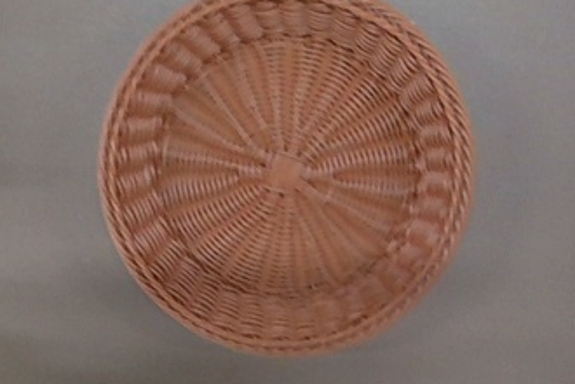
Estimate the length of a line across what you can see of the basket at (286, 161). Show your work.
Real size ≈ 29.0 cm
Opposite edges: (100, 164), (473, 164)
Size in pixels = 473 − 100 = 373 px
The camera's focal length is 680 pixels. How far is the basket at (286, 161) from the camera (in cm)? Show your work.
Depth = focal length × real size / size in pixels = 680 × 29.0 / 373 = 52.9 cm
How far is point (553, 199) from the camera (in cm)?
58.6
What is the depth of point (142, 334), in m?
0.618
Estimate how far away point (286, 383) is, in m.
0.628
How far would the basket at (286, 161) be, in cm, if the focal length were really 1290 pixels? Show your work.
Depth = focal length × real size / size in pixels = 1290 × 29.0 / 373 = 100.3 cm
